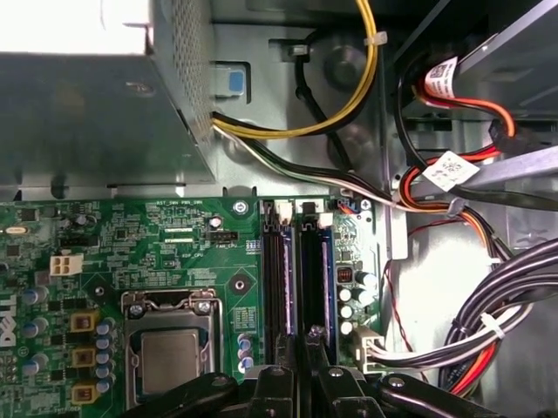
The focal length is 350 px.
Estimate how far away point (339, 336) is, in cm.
18.6
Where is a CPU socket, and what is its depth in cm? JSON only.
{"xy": [173, 326], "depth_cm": 18.4}
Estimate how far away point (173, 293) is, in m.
0.188
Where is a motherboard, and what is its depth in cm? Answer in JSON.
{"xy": [132, 298], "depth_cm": 18.5}
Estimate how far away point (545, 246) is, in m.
0.149
